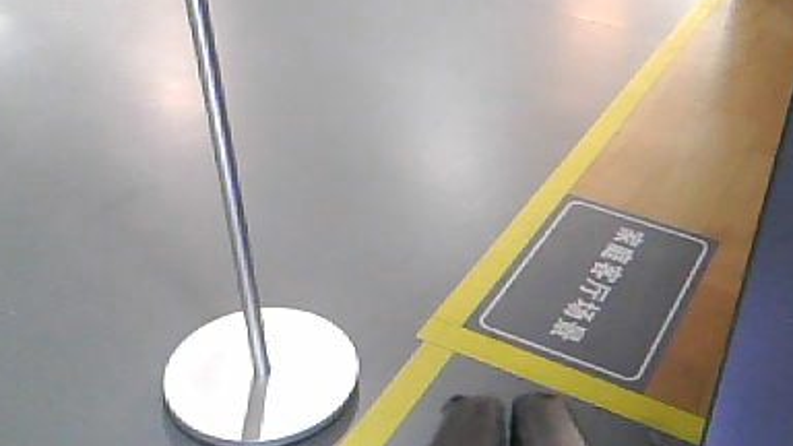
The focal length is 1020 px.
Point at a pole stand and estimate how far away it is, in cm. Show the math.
Position in the image: (238, 411)
Edge pixels: (164, 378), (356, 378)
Apparent span = 356 - 164 = 192 px
Real span ~ 27.2 cm
Depth = focal length * real span / apparent span = 1020 * 27.2 / 192 = 144.5 cm
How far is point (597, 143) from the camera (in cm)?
217.2
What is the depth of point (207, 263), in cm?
176.1
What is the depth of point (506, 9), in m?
2.75
